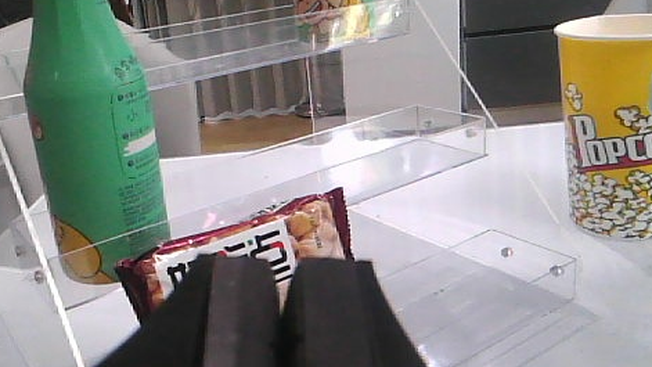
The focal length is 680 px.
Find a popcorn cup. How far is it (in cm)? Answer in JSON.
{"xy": [626, 154], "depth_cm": 54.7}
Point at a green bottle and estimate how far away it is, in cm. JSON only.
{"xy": [92, 118], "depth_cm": 35.5}
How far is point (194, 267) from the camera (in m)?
0.109
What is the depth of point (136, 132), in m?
0.370
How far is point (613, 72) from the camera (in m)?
0.527
